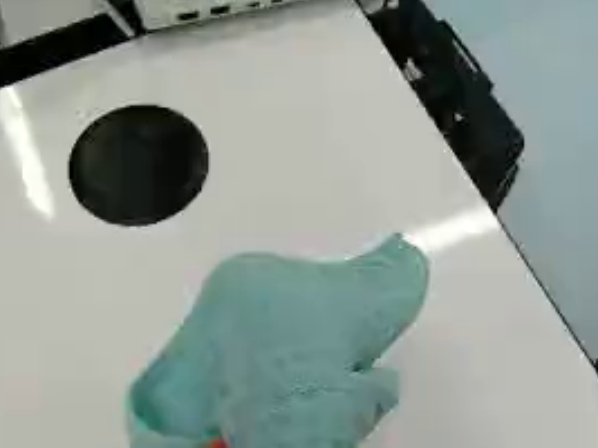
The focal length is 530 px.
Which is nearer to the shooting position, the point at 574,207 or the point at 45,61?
the point at 45,61

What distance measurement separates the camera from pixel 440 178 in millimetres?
364

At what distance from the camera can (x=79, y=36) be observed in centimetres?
41.1

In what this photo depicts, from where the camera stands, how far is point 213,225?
1.118 ft

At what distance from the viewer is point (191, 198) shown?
1.147 ft

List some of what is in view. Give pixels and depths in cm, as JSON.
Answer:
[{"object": "green towel", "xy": [278, 330], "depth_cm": 13.9}, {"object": "round black cover", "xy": [137, 166], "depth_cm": 36.0}]

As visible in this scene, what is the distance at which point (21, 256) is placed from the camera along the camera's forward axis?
0.325m

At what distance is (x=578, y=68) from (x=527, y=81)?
14.1 cm

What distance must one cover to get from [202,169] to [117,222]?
2.53 inches

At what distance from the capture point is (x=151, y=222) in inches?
13.38

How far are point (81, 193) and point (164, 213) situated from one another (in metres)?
0.056

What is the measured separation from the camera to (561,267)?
47.81 inches

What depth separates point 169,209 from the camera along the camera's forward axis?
345 millimetres

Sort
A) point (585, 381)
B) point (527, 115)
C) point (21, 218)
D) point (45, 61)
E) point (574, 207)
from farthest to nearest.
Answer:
point (527, 115)
point (574, 207)
point (45, 61)
point (21, 218)
point (585, 381)

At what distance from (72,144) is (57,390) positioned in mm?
165

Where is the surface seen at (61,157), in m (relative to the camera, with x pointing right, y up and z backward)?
(-0.154, 0.041, -0.362)

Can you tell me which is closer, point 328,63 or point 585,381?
point 585,381

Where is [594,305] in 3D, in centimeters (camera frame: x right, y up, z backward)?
(63.7, -17.8, -117.2)
